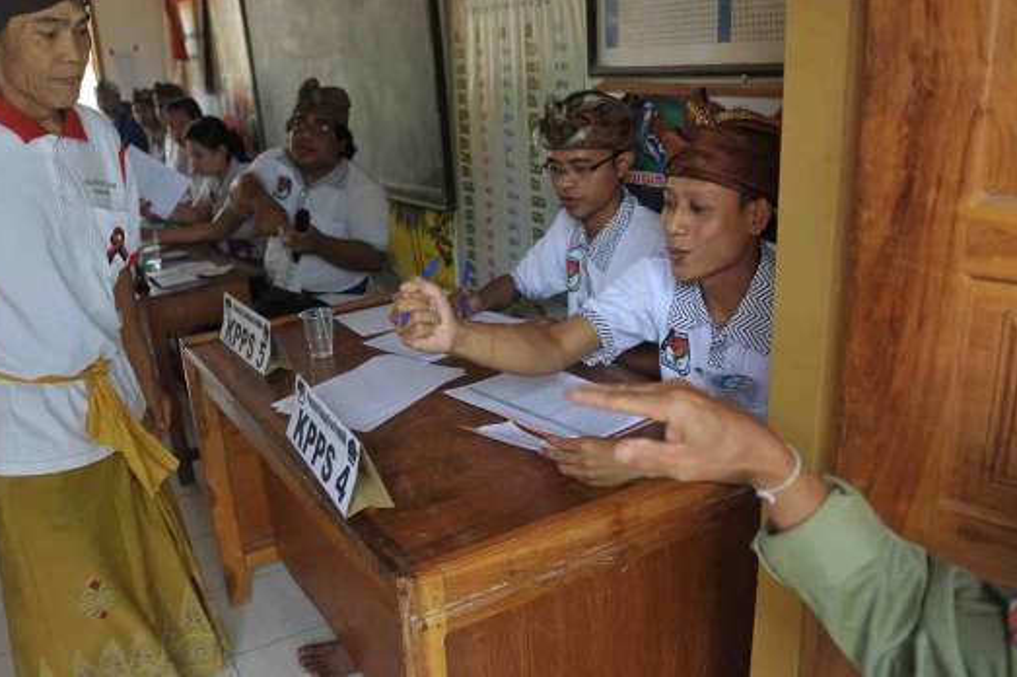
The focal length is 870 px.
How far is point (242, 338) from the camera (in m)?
1.85
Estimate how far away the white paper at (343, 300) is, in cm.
316.6
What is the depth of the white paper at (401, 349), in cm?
184.9
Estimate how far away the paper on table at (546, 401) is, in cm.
147.2
